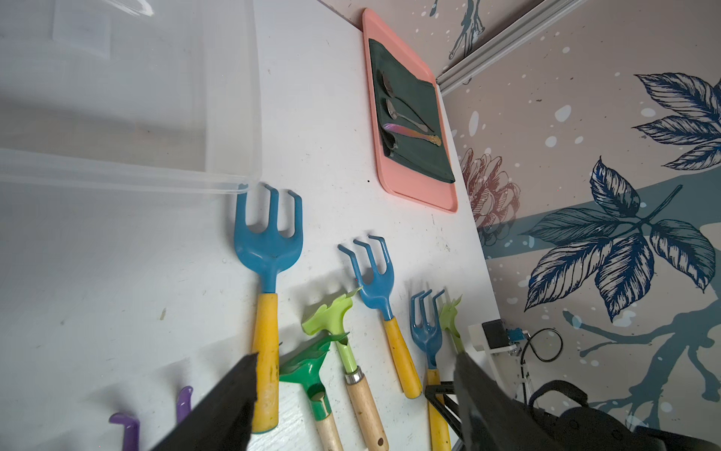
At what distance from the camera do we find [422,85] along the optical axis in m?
0.61

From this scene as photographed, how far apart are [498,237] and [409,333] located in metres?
0.47

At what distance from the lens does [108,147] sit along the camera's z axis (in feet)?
0.63

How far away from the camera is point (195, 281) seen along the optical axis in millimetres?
212

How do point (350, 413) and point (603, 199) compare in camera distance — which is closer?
point (350, 413)

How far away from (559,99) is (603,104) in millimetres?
81

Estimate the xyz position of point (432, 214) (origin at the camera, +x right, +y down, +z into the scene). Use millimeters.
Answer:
(158, -11, 523)

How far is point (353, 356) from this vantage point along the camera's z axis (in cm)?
28.7

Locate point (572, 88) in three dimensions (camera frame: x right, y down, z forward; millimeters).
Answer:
(499, -285, 581)

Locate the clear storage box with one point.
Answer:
[117,98]

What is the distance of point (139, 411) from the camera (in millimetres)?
172

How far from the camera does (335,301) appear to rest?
277mm

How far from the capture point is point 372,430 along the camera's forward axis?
27.5 cm

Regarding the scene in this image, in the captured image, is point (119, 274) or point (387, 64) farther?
point (387, 64)

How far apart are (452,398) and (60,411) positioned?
1.327 feet

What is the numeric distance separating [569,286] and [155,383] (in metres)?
0.78

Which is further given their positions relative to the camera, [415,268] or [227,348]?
[415,268]

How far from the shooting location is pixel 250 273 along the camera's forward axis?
24.5 cm
